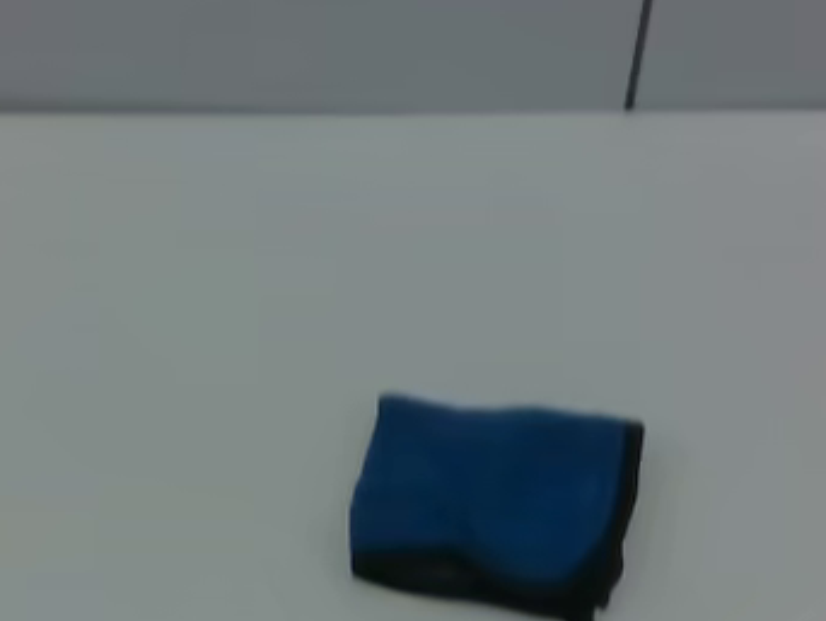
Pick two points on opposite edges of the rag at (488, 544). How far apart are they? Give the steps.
True size ≈ 11.4 cm
Edges: (349, 532), (621, 556)
Apparent size = √((621 - 349)² + (556 - 532)²) = 273 px
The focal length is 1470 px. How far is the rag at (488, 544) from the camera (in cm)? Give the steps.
Depth = focal length × true size / apparent size = 1470 × 11.4 / 273 = 61.4 cm
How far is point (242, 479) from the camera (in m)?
0.672
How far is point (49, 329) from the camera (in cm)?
73.6
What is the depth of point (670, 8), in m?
0.762
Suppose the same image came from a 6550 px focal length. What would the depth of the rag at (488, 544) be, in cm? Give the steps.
Depth = focal length × true size / apparent size = 6550 × 11.4 / 273 = 273.5 cm
